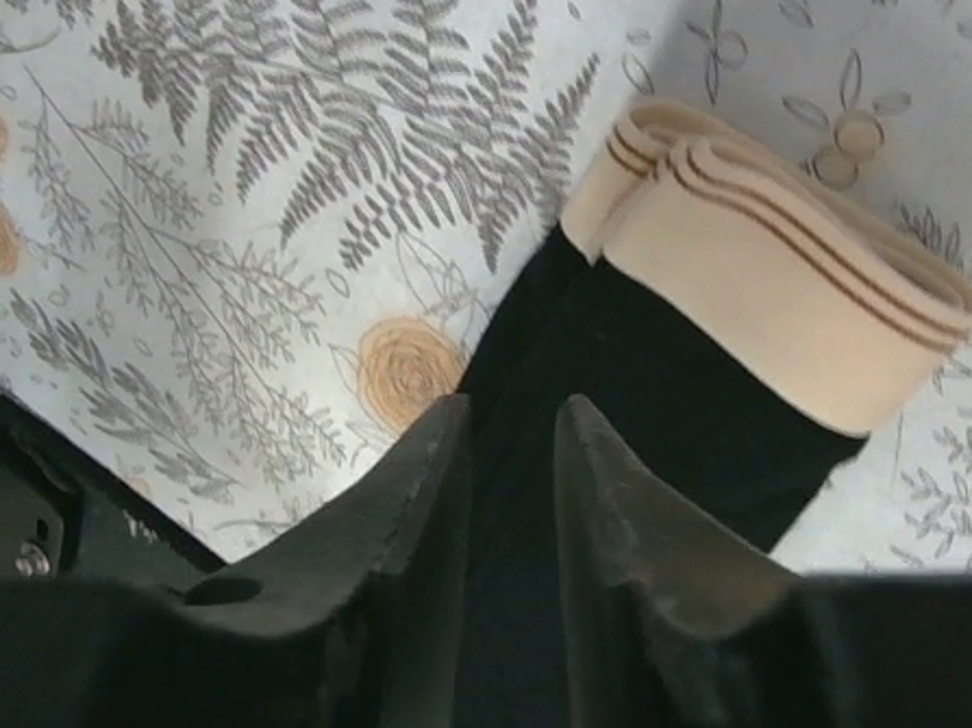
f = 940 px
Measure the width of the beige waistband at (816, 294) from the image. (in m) Probably around 0.036 m.
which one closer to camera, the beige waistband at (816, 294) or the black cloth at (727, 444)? The beige waistband is closest.
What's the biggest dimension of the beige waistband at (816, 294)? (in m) 0.063 m or so.
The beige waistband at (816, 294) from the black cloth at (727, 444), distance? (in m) The distance is about 0.043 m.
